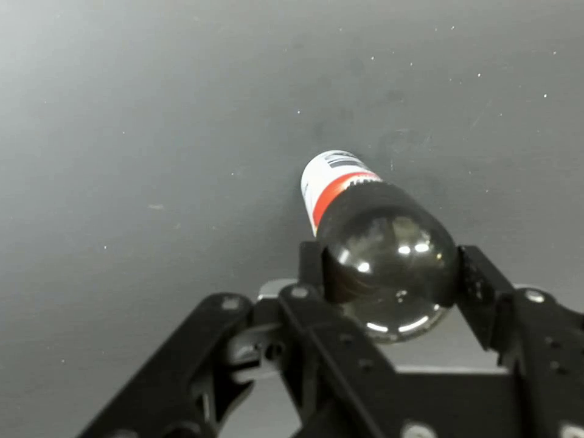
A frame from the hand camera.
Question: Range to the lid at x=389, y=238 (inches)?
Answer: 6.0 inches from the camera.

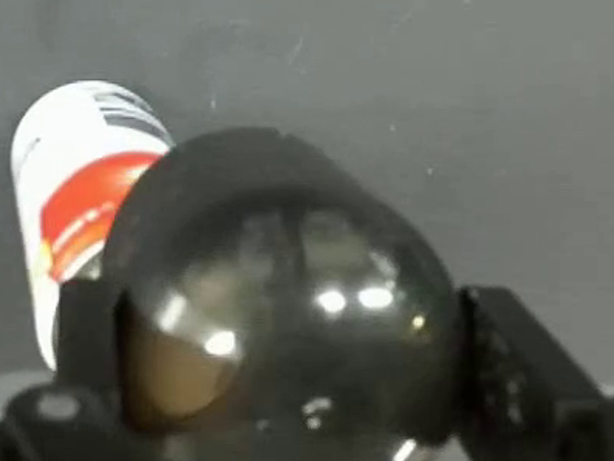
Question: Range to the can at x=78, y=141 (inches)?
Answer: 12.1 inches from the camera.

